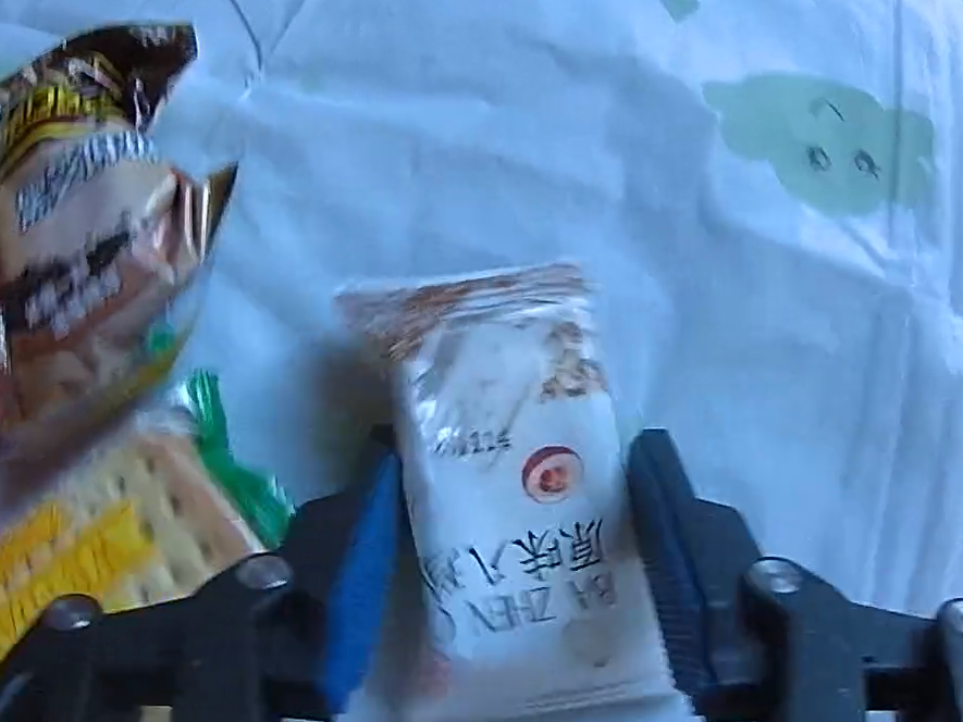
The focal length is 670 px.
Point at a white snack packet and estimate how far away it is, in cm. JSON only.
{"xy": [511, 457], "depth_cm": 11.0}
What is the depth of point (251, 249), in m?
0.141
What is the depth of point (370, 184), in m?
0.148
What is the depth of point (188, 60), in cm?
14.4
